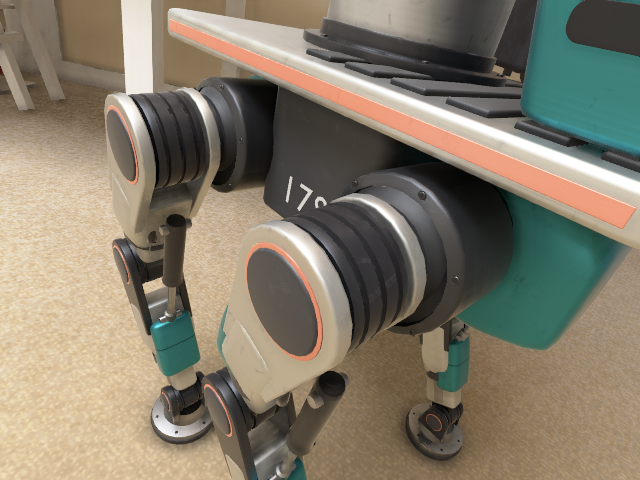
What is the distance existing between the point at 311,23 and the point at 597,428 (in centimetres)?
185.2

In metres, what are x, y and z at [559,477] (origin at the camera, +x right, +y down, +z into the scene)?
(0.403, 0.400, 0.659)

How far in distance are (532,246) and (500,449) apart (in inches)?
22.50

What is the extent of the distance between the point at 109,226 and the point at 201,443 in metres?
0.654

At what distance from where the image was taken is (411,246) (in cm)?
20.5

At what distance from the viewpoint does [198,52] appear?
1.936 metres

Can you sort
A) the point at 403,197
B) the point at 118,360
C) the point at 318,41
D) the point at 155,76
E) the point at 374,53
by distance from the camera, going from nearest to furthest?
the point at 403,197
the point at 374,53
the point at 318,41
the point at 118,360
the point at 155,76

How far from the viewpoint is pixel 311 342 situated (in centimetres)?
18.6

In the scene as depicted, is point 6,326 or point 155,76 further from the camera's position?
point 155,76

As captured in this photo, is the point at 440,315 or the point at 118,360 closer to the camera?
the point at 440,315

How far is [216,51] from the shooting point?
13.66 inches

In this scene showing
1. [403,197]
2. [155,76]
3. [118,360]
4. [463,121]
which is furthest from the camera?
[155,76]

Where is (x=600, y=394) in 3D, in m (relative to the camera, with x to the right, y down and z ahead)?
(0.606, 0.334, 0.847)

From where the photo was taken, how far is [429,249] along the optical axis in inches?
8.71

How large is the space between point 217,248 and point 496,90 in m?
0.836

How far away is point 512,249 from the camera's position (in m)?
0.258

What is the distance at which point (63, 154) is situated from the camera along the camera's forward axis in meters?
1.304

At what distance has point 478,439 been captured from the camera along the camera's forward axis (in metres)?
0.691

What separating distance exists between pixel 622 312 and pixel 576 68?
1.295 meters

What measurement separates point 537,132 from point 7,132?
169.9 centimetres

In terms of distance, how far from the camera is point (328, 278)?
0.171 meters

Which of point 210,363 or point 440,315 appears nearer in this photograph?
point 440,315

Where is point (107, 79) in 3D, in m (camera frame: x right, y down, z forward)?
(-1.087, -0.821, 2.004)
